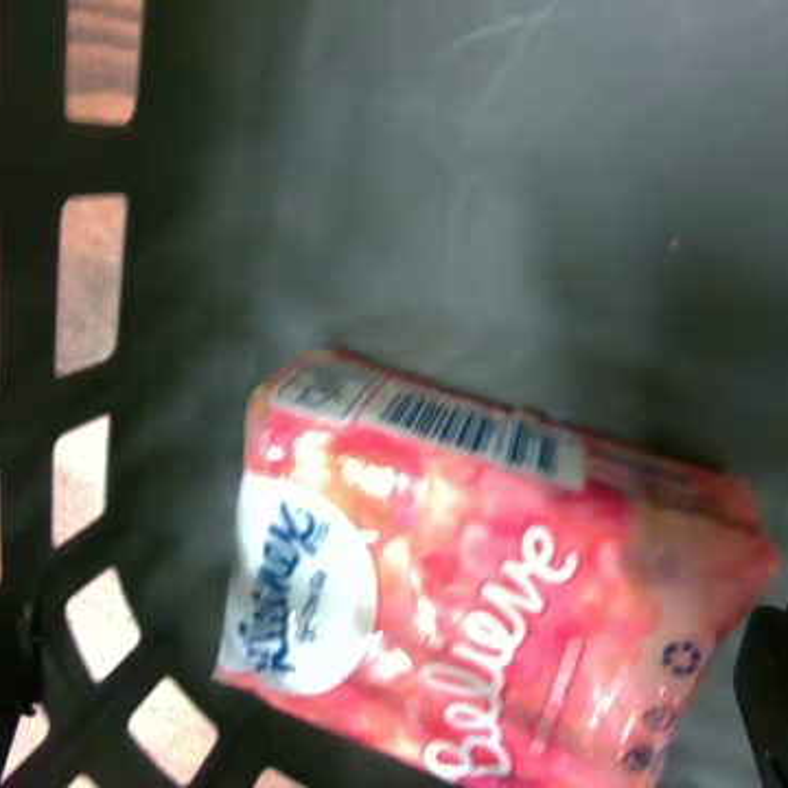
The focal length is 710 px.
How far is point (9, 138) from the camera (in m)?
0.09
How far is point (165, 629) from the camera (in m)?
0.14
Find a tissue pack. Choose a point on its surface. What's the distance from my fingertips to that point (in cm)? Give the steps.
Where the fingertips would meet: pixel (377, 647), depth ~ 9.5 cm
Tissue pack: pixel (493, 581), depth ~ 9.7 cm
Forward = object depth - fingertip depth = 9.7 - 9.5 = 0.2 cm
Right of the fingertips ~ 1.6 cm
Down from the fingertips ~ -0.8 cm
Total distance = sqrt(forward**2 + right**2 + down**2) = sqrt(0.2**2 + 1.6**2 + (-0.8)**2) = 1.8 cm
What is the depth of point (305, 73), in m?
0.11
